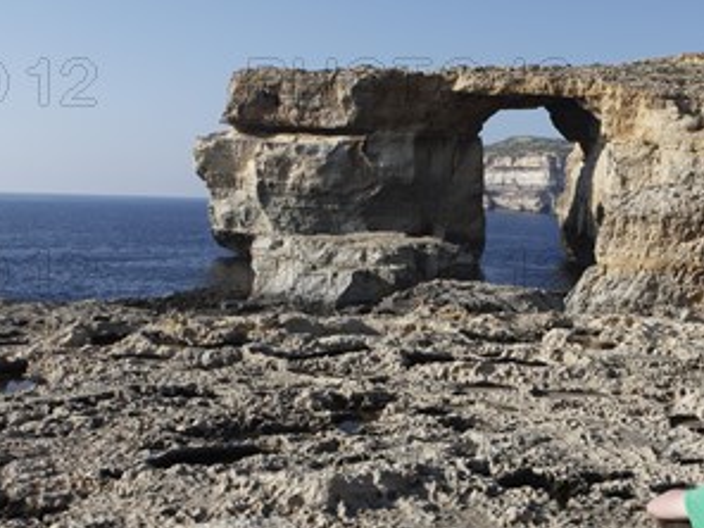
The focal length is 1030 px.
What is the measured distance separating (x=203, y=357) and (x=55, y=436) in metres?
2.92

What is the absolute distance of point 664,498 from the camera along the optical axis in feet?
12.9

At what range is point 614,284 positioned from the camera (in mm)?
22318

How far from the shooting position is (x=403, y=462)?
755 centimetres

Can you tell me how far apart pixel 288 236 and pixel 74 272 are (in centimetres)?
2622

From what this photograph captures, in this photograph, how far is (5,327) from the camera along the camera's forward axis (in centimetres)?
2253

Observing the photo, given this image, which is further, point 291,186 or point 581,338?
point 291,186

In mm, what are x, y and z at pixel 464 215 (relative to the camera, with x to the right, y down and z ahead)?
(4875, -2101, 44189)

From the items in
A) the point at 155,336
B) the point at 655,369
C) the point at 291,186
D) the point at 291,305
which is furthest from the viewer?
the point at 291,186

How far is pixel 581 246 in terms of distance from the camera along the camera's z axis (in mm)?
52782

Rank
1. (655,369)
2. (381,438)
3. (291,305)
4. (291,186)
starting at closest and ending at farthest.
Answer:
(381,438)
(655,369)
(291,305)
(291,186)

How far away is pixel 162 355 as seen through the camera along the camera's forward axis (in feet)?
41.0

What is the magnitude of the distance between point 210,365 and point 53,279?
4860 cm

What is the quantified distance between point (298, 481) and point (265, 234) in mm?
35638

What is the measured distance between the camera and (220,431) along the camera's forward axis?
9.07 m

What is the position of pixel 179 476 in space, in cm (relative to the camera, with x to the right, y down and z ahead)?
(-124, 155, 758)

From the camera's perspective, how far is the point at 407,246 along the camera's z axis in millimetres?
37115

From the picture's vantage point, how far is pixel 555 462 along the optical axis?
302 inches

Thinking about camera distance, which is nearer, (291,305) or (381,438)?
(381,438)

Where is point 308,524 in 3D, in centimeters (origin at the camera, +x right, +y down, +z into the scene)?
(-28, 165, 647)

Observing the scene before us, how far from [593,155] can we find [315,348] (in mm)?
38528

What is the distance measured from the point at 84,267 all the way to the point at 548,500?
6294 centimetres

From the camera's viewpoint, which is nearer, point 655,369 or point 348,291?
point 655,369
